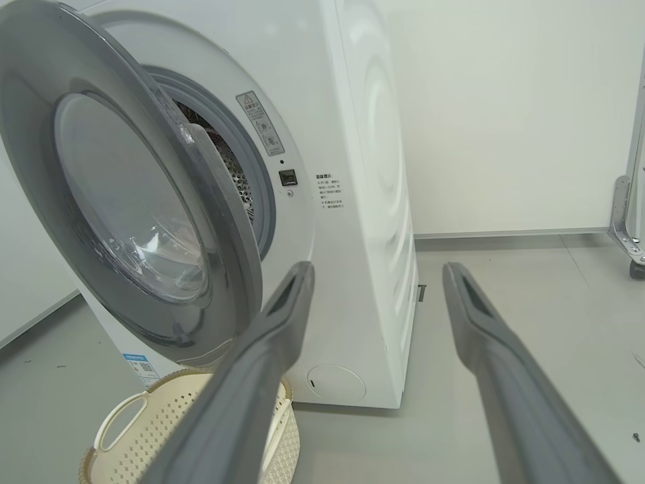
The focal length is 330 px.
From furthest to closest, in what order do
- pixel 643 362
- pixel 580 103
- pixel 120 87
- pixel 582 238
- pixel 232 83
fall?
pixel 582 238, pixel 580 103, pixel 643 362, pixel 232 83, pixel 120 87

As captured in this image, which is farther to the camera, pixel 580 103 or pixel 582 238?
pixel 582 238

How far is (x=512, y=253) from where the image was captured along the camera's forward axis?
1.02 m

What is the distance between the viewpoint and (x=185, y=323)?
1.704 ft

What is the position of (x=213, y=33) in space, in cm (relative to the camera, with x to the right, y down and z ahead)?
(-11.6, -22.4, 38.9)

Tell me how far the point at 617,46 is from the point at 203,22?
88.4 centimetres

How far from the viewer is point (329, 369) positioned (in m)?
0.59

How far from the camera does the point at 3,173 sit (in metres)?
1.13

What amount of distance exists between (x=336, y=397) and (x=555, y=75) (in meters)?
0.90

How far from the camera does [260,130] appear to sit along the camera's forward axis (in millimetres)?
442

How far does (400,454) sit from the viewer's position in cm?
53.7

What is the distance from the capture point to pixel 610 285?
78.1 cm

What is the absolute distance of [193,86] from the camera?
0.44 m

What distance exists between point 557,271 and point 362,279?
74.8cm

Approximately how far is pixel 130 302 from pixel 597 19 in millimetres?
1118

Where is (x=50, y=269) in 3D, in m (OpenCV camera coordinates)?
(-0.932, 0.098, 1.238)

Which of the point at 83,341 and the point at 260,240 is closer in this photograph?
the point at 260,240

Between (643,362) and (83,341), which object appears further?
(83,341)

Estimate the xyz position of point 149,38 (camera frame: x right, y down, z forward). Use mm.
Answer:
(-202, -238, 429)

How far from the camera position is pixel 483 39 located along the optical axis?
2.586 ft

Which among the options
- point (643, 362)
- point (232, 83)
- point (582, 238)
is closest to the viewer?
point (232, 83)

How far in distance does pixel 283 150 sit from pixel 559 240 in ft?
3.38

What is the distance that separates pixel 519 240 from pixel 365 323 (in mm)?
847
